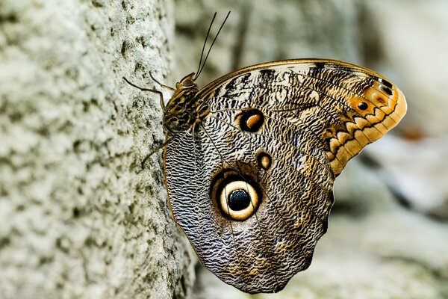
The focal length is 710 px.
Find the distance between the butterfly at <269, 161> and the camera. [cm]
About 23.6cm.
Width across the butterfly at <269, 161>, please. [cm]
About 8.0cm.
